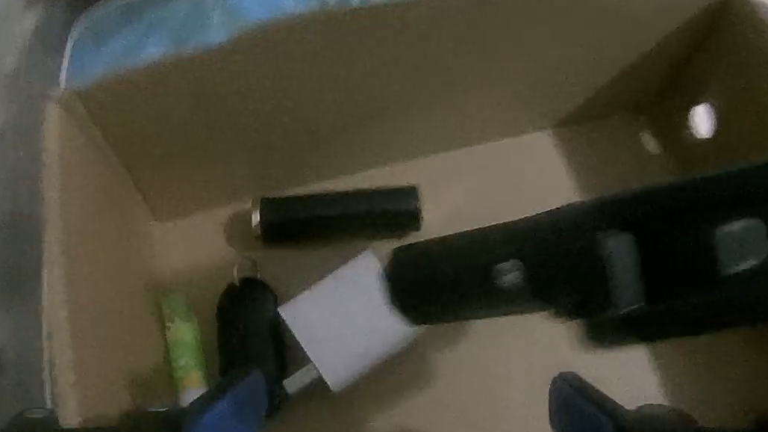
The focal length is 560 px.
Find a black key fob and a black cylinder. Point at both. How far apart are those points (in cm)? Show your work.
Black key fob: at (246, 324), depth ≈ 22.7 cm
Black cylinder: at (338, 215), depth ≈ 25.0 cm
Difference in the image plane ≈ 5.9 cm
Depth difference = 25.0 - 22.7 = 2.3 cm
Distance = sqrt(difference in the image plane^2 + depth difference^2) = sqrt(5.9^2 + 2.3^2) = 6.3 cm
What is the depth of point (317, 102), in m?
0.23
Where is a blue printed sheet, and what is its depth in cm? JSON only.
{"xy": [271, 2], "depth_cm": 34.1}
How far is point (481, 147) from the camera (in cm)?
29.5
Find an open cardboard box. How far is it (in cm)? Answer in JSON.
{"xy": [107, 219], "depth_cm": 18.6}
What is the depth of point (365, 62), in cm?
21.6
